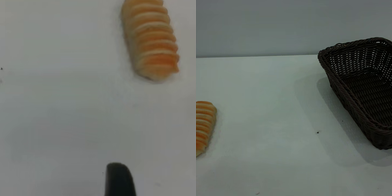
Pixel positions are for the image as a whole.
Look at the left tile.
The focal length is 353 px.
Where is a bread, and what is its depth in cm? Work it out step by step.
Location: (150, 34)
Edge pixels: (125, 41), (172, 29)
Apparent size = √((172 - 125)² + (41 - 29)²) = 49 px
Real size ≈ 6.6 cm
Distance from the camera = focal length · real size / apparent size = 353 · 6.6 / 49 = 47.5 cm
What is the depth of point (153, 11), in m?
0.502
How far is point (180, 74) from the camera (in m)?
0.503
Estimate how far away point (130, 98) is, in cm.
48.2
